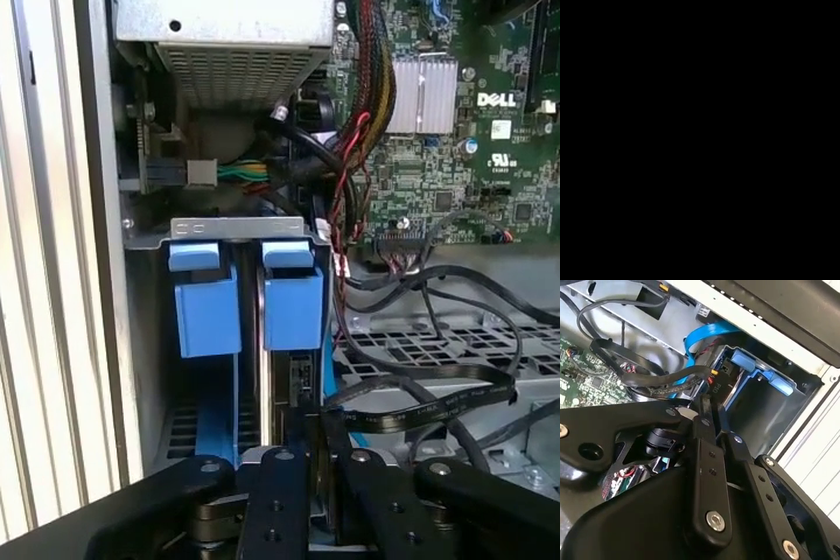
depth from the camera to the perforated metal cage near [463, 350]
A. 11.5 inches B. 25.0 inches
A. 11.5 inches
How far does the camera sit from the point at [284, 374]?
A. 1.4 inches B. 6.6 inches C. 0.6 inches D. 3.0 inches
B. 6.6 inches
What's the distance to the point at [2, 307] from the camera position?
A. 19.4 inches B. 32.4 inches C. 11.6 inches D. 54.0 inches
C. 11.6 inches
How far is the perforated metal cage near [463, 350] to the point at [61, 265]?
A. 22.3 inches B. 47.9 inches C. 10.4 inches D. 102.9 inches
C. 10.4 inches
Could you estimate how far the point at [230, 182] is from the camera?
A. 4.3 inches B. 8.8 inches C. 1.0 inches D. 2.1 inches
B. 8.8 inches
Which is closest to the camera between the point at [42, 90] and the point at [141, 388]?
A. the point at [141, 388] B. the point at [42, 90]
A. the point at [141, 388]
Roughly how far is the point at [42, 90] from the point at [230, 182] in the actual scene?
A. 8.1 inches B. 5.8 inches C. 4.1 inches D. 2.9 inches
B. 5.8 inches
